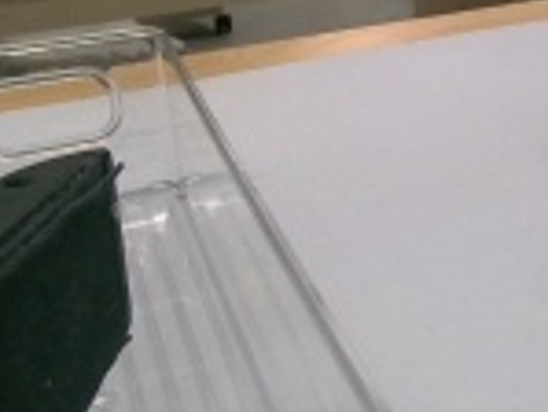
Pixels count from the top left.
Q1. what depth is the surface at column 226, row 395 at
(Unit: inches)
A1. Approx. 10.3 in.

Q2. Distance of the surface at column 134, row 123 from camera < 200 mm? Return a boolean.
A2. False

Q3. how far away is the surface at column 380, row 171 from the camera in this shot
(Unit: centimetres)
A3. Approx. 37.3 cm.

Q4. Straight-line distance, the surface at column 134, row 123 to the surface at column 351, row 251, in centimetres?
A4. Approx. 11.1 cm.

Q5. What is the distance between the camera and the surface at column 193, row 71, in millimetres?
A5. Approx. 544 mm.

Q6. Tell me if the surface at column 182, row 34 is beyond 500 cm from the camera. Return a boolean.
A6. False

